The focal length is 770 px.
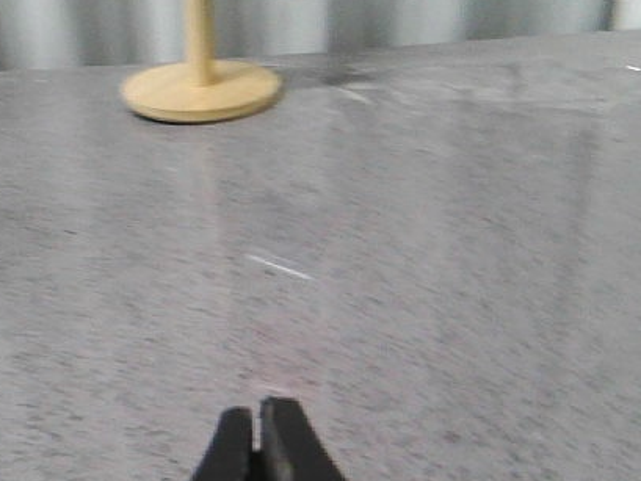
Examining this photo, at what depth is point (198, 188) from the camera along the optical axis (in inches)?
18.70

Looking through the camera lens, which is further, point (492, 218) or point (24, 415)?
point (492, 218)

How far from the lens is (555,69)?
26.04 inches

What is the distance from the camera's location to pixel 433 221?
425 millimetres

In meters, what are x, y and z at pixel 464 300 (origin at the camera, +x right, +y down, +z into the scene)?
(0.064, 0.027, 0.355)

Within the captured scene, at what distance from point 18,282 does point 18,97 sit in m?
0.335

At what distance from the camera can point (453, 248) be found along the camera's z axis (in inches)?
15.68

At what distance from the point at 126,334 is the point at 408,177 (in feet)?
0.709

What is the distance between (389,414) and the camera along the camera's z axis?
288 millimetres

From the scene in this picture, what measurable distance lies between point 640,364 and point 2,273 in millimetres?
297

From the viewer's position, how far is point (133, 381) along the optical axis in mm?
306

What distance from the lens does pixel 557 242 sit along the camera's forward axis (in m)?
0.403

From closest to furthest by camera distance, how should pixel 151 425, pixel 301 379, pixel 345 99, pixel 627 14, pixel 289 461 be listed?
pixel 289 461, pixel 151 425, pixel 301 379, pixel 345 99, pixel 627 14

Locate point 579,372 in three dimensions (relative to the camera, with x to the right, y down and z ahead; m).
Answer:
(0.099, 0.051, 0.310)

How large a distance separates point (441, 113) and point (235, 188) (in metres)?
0.185

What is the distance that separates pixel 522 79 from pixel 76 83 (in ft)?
1.268

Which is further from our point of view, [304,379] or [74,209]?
[74,209]

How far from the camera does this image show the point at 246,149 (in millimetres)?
532

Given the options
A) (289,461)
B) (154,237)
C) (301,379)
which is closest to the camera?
(289,461)

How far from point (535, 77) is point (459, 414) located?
42.5 centimetres

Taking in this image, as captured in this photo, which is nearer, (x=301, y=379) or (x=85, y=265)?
(x=301, y=379)

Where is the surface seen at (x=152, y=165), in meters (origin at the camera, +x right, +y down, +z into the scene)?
(-0.113, -0.051, 0.511)

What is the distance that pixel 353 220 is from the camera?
1.410 feet
